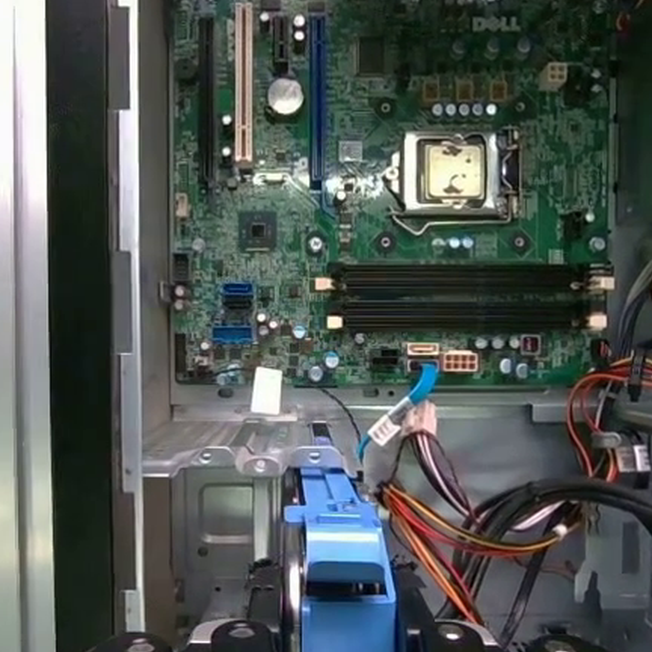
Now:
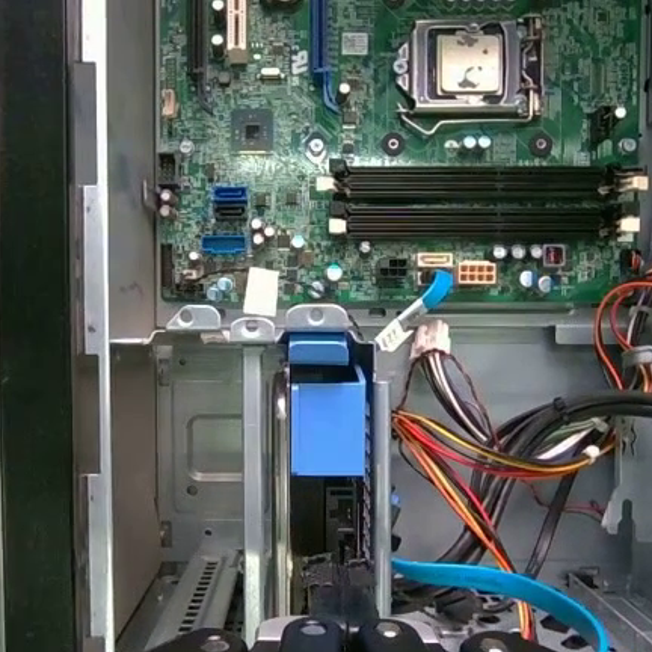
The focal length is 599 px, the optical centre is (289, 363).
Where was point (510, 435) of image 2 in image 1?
[487, 514]
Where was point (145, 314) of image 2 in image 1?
[162, 399]
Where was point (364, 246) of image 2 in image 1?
[359, 338]
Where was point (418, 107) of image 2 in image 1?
[408, 210]
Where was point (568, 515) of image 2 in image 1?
[544, 575]
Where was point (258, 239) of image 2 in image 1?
[263, 331]
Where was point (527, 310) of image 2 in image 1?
[506, 390]
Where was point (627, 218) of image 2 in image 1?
[595, 315]
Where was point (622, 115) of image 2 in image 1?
[592, 219]
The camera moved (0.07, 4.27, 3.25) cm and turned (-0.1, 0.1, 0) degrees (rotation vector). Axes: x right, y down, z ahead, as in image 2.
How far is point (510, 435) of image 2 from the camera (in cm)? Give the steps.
In image 1: (487, 514)
Lens distortion: small
With the camera's turn undone = (487, 514) rotated by (0.1, -0.1, 0) degrees = (486, 513)
Parallax in y = 513 - 435 = 78 px
Pixels from centre = 513 - 363 = 150 px
Depth = (focal length * move down - pixels from centre * move ahead) / parallax = (599 * 4.27 - 150 * 3.25) / 78 = (2557.73 - 487.5) / 78 = 2070.23 / 78 = 26.5 cm
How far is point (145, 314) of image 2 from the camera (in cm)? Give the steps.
In image 1: (162, 399)
Lens distortion: small
With the camera's turn undone = (162, 399) rotated by (0.1, -0.1, 0) degrees = (161, 398)
Parallax in y = 398 - 314 = 84 px
Pixels from centre = 398 - 363 = 35 px
Depth = (focal length * move down - pixels from centre * move ahead) / parallax = (599 * 4.27 - 35 * 3.25) / 84 = (2557.73 - 113.75) / 84 = 2443.98 / 84 = 29.1 cm
